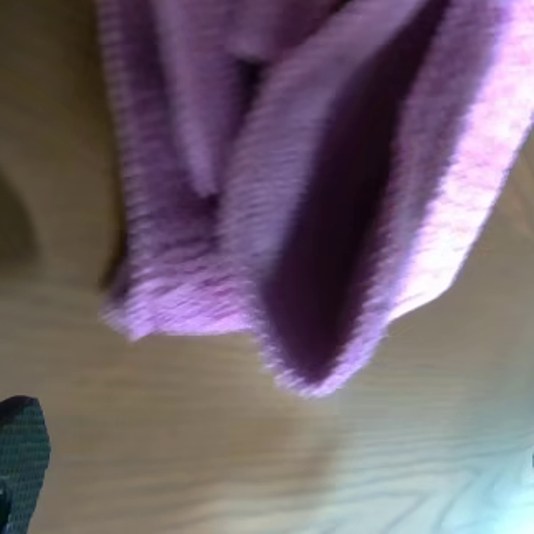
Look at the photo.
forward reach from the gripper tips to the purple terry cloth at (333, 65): 1.3in
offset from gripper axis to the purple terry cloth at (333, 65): right 0.4in, then up 2.2in
